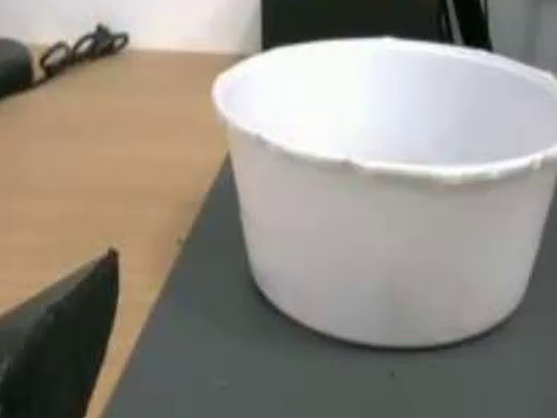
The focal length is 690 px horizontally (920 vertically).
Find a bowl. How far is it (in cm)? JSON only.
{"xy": [396, 183], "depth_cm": 33.7}
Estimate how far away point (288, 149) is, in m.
0.35
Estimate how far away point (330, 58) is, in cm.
52.1
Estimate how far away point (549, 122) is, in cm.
44.2
